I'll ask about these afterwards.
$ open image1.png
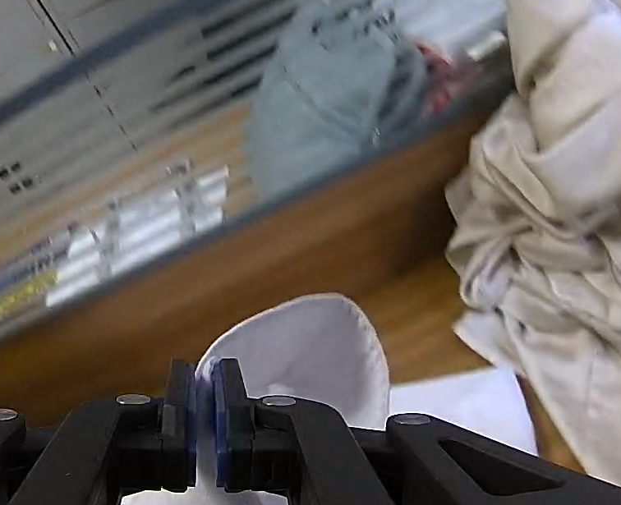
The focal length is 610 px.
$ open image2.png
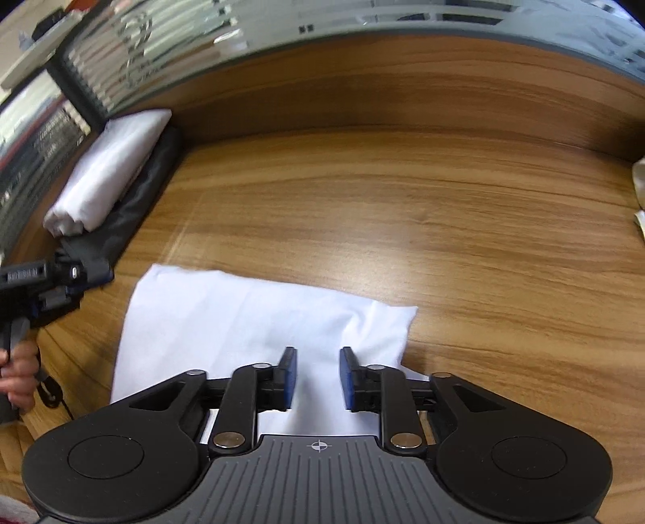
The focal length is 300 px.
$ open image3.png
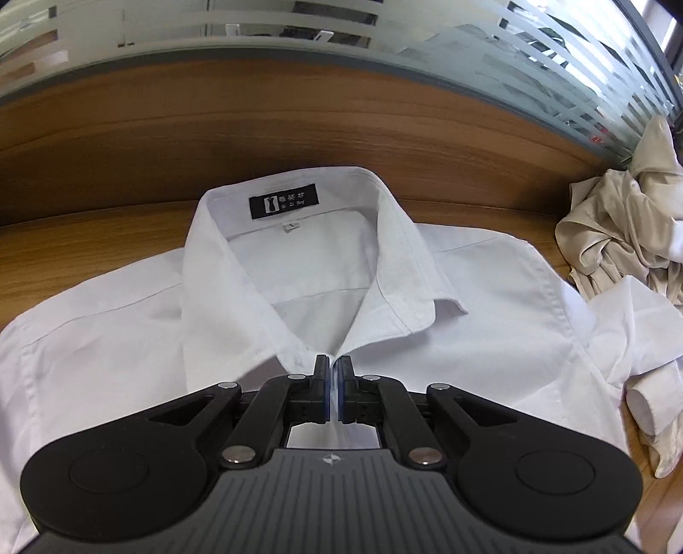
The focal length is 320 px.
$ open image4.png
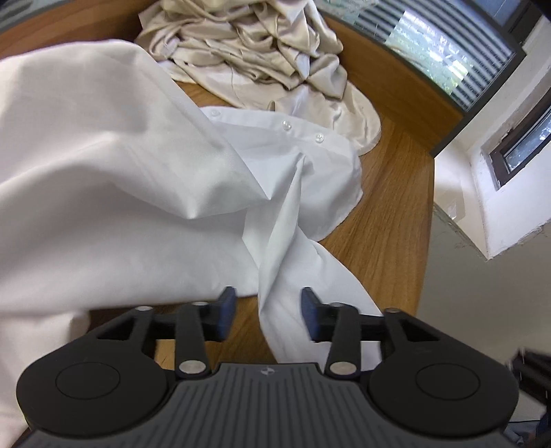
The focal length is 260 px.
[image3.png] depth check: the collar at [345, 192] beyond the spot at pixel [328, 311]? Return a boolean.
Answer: true
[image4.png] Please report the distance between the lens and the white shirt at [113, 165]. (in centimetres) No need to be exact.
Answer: approx. 12 cm
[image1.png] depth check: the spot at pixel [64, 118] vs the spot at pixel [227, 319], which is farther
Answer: the spot at pixel [227, 319]
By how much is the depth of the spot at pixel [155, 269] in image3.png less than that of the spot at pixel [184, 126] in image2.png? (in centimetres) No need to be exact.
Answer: 21 cm
